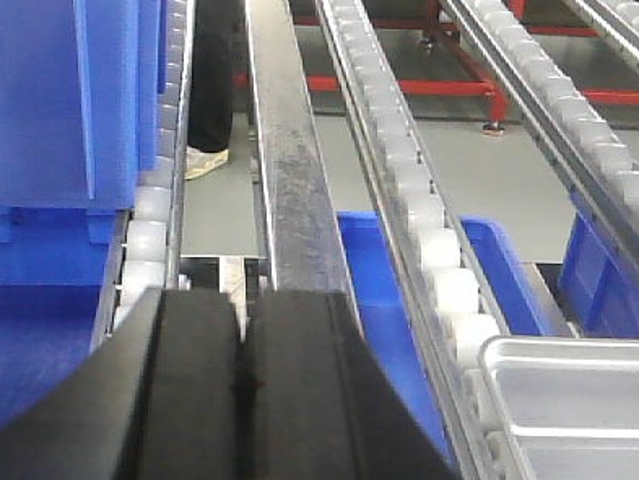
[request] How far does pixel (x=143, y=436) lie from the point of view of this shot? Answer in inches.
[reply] 3.4 inches
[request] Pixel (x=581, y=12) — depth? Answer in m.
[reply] 0.893 metres
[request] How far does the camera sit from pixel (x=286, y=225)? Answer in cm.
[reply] 43.5 centimetres
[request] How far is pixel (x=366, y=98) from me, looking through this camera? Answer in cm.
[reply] 63.6 centimetres
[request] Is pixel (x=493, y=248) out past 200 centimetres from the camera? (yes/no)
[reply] No
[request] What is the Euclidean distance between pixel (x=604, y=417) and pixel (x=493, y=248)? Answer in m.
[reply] 0.753 metres
